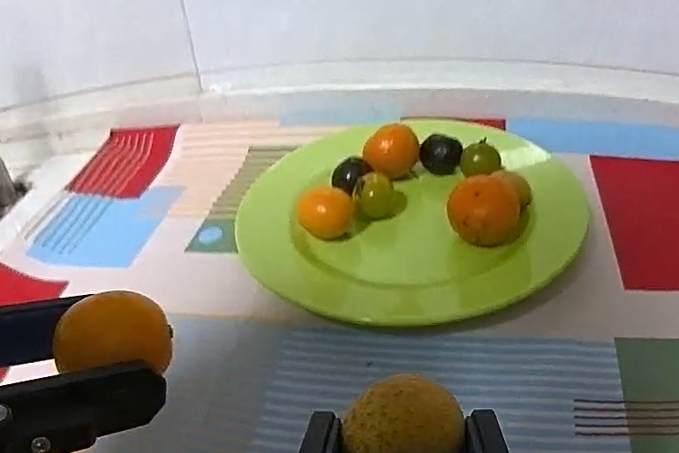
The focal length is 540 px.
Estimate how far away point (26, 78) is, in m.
0.459
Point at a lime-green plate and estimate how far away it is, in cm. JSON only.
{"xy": [405, 268], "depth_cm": 30.9}
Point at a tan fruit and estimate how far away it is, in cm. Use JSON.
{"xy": [401, 440], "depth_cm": 10.4}
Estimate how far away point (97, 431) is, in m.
0.114
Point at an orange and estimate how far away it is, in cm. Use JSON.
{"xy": [107, 328], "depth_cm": 12.5}
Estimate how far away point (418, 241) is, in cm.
32.8
